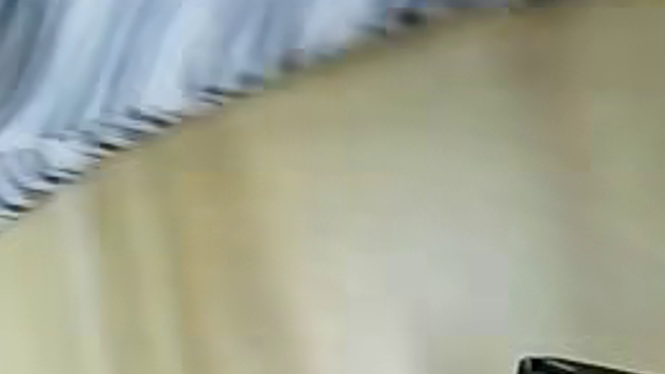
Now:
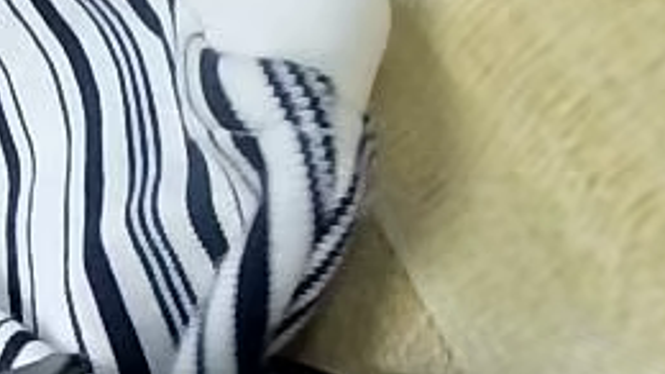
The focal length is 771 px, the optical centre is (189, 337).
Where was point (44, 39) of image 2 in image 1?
out of view
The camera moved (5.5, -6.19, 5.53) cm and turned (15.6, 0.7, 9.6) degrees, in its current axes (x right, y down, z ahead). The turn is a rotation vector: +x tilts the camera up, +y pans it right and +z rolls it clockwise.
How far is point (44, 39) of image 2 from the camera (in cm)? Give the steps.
Match in image 1: out of view, so can't triangulate
Depth: about 12.5 cm
